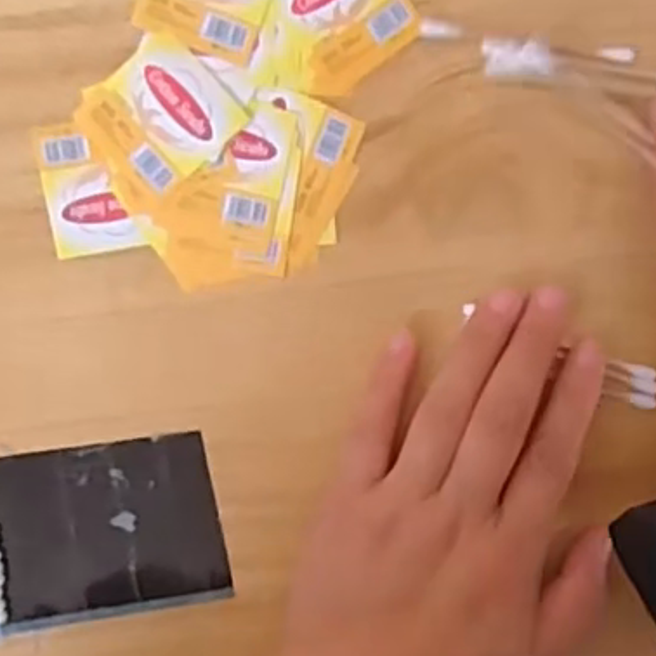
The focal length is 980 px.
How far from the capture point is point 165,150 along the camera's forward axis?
333 mm

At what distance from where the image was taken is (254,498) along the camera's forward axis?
0.339 m

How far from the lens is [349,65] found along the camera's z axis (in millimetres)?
333

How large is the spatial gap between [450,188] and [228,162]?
7.4 cm

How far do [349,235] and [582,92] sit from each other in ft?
0.295

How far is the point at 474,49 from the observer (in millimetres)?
331

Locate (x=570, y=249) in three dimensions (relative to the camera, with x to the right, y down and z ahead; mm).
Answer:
(83, -27, 333)

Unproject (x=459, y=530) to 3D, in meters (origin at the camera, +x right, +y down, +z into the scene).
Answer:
(0.042, 0.065, 0.309)

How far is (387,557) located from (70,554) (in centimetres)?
11.3

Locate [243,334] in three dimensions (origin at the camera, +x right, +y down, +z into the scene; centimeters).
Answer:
(-2.8, 0.3, 33.6)

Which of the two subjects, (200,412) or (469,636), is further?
(200,412)

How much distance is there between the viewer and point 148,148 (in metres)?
0.333

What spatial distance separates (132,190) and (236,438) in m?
0.089

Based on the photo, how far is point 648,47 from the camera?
1.083 ft

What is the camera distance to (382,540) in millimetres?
311

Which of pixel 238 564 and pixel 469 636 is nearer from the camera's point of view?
pixel 469 636

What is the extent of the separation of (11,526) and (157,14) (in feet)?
0.583

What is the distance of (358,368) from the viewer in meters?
0.335

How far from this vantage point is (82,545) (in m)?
0.341

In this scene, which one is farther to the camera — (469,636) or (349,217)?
(349,217)

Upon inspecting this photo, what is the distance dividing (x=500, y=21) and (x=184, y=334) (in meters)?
0.148
